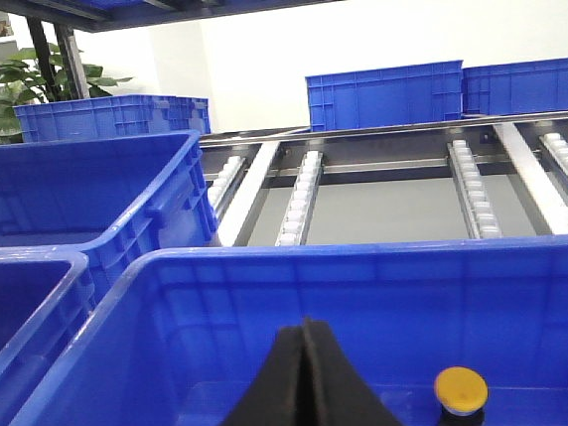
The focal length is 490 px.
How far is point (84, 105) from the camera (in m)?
1.515
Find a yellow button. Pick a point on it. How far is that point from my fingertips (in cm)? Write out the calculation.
Where the fingertips would meet: at (306, 361), depth ~ 11.7 cm
Yellow button: at (461, 389), depth ~ 37.5 cm
Forward = object depth - fingertip depth = 37.5 - 11.7 = 25.8 cm
Right of the fingertips ~ 12.4 cm
Down from the fingertips ~ 9.2 cm
Total distance = sqrt(forward**2 + right**2 + down**2) = sqrt(25.8**2 + 12.4**2 + 9.2**2) = 30.1 cm
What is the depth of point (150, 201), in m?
0.566
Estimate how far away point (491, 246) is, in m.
0.386
